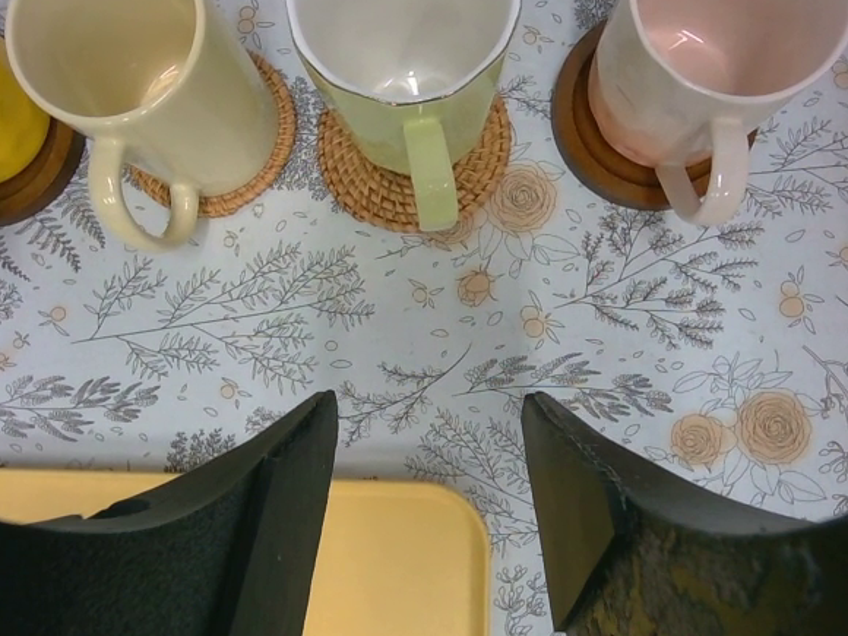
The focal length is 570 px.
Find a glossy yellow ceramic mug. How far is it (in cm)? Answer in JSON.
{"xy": [136, 62], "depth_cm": 28.7}
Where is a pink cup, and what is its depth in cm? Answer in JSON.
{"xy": [701, 57], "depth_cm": 30.0}
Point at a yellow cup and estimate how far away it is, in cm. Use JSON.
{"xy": [3, 127], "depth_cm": 28.8}
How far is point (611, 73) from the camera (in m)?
0.257
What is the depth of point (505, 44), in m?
0.196
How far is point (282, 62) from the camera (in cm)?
32.4
